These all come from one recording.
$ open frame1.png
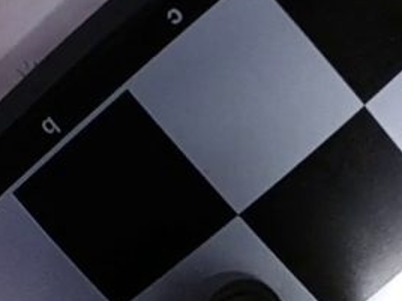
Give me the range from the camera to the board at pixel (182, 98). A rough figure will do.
10 cm
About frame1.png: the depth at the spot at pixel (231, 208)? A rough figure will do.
10 cm
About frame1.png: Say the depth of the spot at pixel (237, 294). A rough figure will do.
10 cm
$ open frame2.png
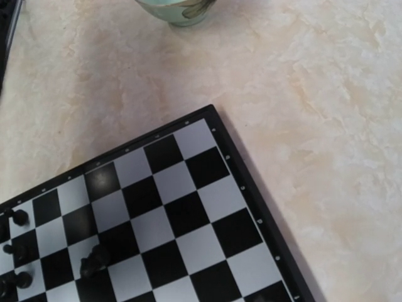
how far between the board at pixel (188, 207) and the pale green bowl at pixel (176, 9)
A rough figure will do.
21 cm
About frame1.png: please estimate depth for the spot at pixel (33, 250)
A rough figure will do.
10 cm
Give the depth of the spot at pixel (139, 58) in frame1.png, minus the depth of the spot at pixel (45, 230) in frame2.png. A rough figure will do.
-19 cm
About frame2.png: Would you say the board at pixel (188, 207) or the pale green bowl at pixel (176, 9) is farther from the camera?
the pale green bowl
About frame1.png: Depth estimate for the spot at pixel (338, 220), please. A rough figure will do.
10 cm
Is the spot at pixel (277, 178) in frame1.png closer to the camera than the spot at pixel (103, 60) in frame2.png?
yes
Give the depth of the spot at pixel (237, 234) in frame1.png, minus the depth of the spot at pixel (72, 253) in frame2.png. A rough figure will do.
-17 cm
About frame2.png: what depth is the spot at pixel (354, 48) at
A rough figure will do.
33 cm
